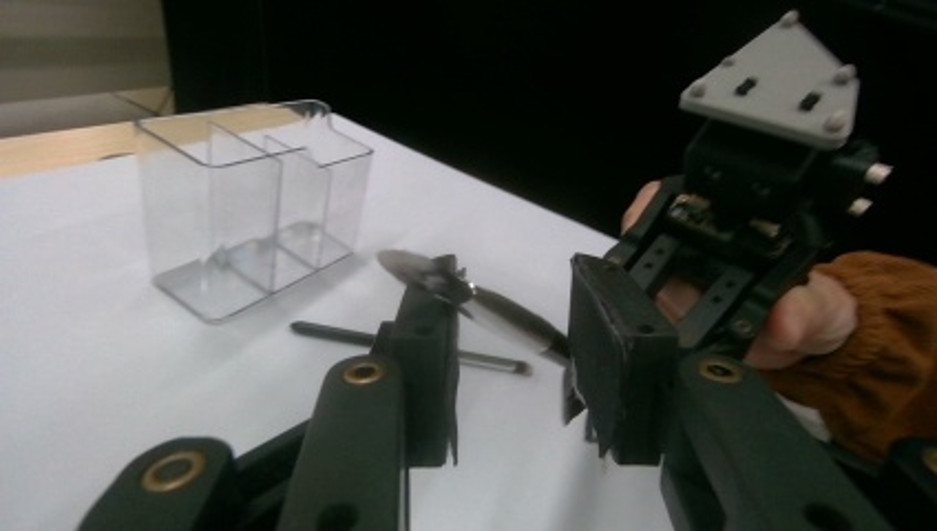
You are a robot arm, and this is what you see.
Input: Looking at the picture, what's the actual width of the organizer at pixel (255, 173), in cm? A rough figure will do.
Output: About 13 cm.
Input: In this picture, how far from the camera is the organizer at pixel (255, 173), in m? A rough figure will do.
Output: About 0.25 m.
